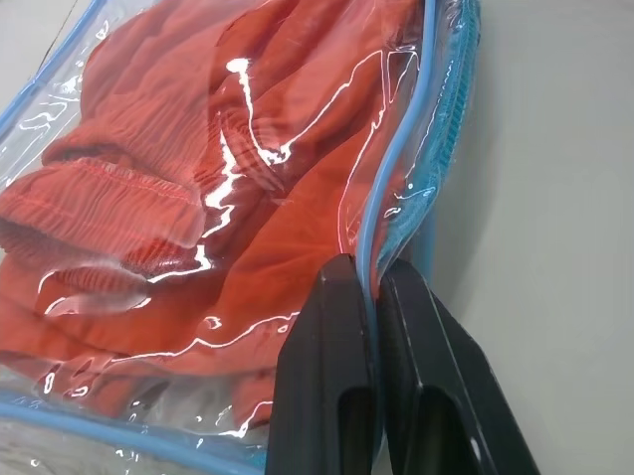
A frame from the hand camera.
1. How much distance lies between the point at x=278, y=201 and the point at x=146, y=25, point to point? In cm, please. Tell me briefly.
Close to 11.9 centimeters.
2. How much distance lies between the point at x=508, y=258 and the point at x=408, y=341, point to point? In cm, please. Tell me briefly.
Close to 7.1 centimeters.
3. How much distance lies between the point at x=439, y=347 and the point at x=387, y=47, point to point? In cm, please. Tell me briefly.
Close to 9.7 centimeters.
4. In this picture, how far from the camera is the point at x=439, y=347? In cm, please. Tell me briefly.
I'd estimate 6.3 centimeters.
